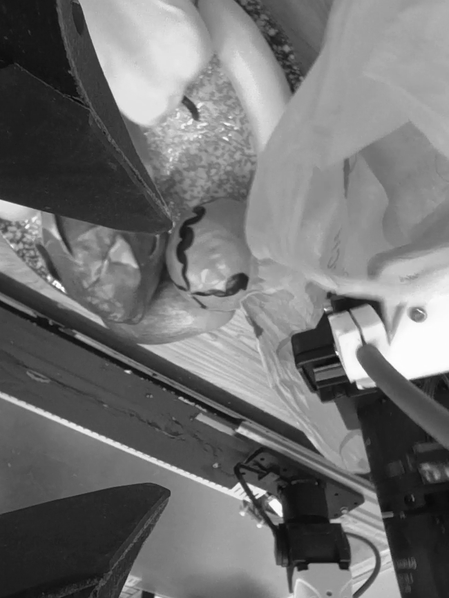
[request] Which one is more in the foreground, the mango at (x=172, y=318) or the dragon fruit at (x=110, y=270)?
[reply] The dragon fruit
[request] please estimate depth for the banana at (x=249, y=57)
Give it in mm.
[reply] About 303 mm
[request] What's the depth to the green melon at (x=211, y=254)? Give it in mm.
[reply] About 313 mm
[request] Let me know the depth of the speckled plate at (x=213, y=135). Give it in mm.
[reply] About 361 mm
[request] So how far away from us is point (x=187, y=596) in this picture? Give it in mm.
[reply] About 831 mm
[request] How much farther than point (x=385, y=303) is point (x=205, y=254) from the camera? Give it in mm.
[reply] About 144 mm
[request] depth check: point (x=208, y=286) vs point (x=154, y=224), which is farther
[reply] Point (x=208, y=286)
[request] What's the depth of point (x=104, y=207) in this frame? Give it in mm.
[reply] About 128 mm
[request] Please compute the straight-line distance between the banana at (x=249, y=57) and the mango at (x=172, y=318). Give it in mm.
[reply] About 195 mm
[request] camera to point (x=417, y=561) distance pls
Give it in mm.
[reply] About 186 mm
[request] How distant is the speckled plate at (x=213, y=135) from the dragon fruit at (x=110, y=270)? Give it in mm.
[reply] About 134 mm
